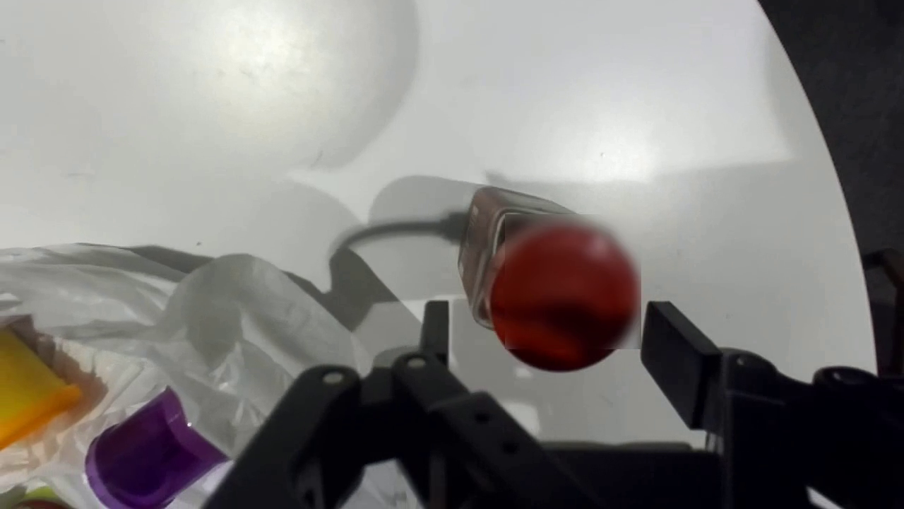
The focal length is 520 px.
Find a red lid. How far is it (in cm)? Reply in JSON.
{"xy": [563, 299], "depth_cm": 14.6}
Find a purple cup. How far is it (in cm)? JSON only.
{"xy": [152, 457], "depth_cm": 22.7}
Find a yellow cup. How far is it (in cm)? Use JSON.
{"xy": [39, 396], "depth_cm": 22.5}
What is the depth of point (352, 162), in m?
0.238
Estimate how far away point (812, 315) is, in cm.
27.0
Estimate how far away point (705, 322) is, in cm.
26.8
